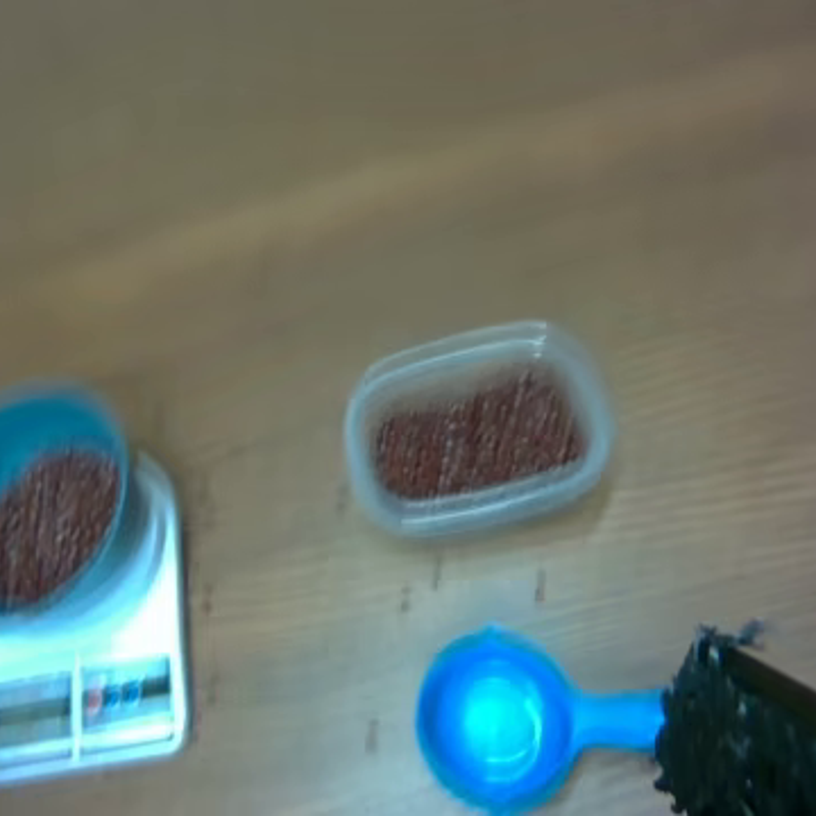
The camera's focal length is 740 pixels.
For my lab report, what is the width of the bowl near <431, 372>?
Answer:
16.6 cm or so.
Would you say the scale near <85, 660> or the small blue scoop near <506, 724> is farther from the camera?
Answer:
I think the scale.
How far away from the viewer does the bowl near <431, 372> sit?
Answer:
Depth: 50.7 cm.
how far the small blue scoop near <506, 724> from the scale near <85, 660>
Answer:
Estimated: 28.5 cm.
